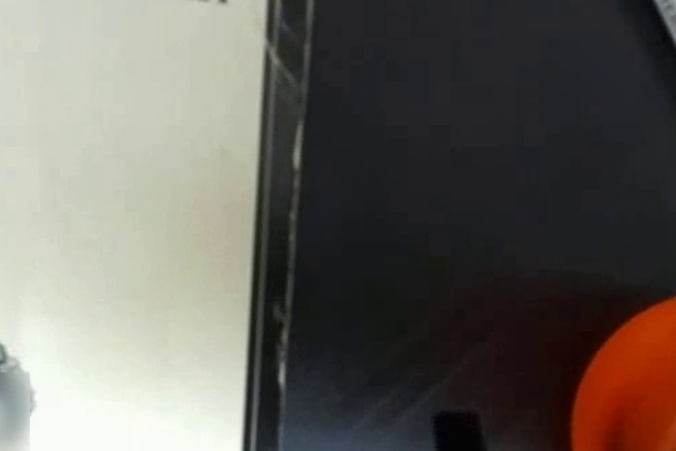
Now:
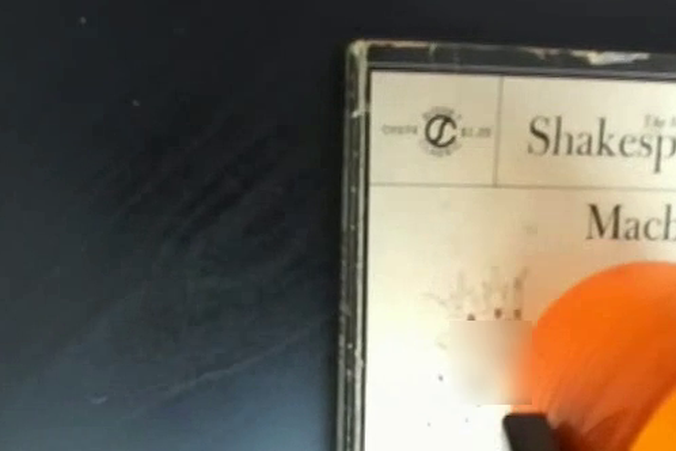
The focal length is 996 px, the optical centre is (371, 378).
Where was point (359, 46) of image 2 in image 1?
out of view
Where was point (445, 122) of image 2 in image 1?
out of view
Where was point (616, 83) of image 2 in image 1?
out of view
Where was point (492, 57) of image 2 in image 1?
out of view
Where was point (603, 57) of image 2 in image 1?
out of view
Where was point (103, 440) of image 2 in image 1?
out of view
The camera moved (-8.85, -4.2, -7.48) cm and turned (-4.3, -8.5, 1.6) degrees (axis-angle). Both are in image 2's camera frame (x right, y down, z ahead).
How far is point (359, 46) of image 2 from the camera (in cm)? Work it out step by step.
Match in image 1: out of view, so can't triangulate
Depth by eye: about 21.7 cm
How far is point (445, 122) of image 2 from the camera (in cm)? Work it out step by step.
Match in image 1: out of view, so can't triangulate
Depth by eye: about 22.1 cm
